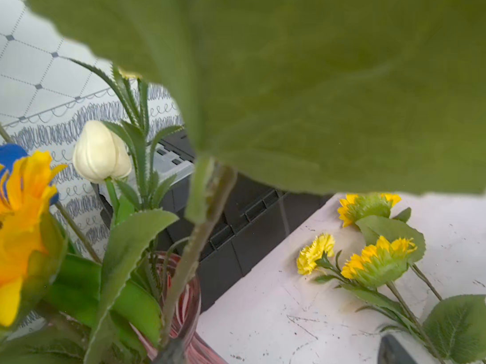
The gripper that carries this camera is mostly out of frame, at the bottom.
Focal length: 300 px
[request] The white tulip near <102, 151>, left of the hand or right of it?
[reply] left
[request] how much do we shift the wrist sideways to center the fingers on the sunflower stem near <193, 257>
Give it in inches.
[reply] left 1in
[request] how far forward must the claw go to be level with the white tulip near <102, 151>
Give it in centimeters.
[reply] about 13cm
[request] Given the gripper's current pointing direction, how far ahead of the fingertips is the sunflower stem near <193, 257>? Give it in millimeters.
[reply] about 8mm
